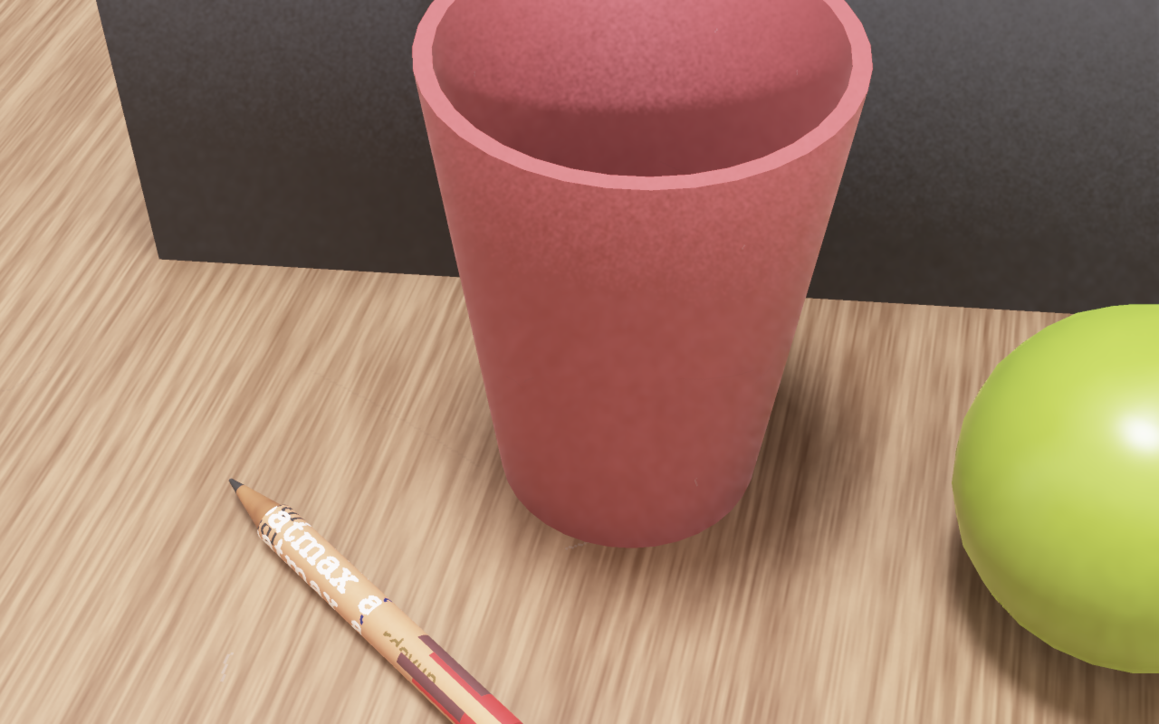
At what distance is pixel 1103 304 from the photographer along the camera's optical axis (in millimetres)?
337

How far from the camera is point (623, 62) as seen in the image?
284 mm

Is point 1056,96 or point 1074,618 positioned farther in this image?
point 1056,96

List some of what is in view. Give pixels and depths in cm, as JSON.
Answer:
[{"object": "cup", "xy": [629, 271], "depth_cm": 23.5}]

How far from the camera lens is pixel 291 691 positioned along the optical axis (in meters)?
0.272

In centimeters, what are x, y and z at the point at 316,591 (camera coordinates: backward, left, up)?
(-28.3, 4.7, -4.1)

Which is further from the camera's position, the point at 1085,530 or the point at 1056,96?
the point at 1056,96

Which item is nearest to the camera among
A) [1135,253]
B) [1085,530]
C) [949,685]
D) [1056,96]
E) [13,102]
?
[1085,530]

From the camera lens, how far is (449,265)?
345 mm

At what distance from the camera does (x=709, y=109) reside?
0.937ft

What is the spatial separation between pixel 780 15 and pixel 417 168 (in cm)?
9.2

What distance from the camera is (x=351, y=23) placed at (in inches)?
11.95

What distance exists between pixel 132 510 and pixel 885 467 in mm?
144

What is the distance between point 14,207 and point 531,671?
0.174 metres

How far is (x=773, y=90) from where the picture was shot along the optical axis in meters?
0.274

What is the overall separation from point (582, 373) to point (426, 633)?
0.194ft

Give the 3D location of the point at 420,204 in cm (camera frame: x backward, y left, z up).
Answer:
(-33.4, 3.3, 3.3)

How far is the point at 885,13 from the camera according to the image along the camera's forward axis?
0.958 feet
